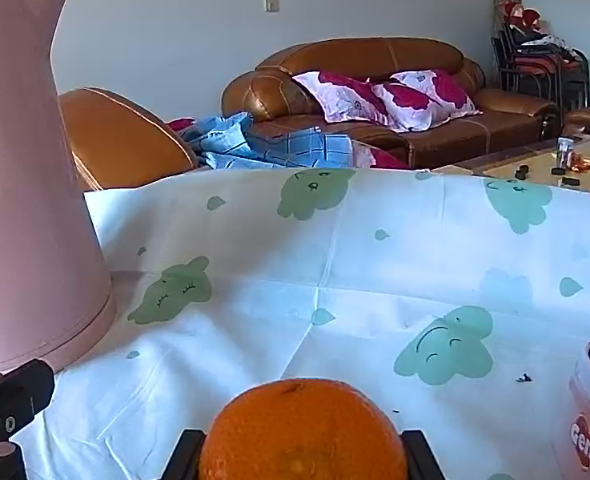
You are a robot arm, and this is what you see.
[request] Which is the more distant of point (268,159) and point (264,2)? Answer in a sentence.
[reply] Point (264,2) lies farther out.
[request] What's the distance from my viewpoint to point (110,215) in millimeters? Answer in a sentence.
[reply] I'd estimate 373 mm.
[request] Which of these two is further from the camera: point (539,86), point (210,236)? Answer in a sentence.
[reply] I'd go with point (539,86).
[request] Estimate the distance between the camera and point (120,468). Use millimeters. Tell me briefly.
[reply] 188 mm.
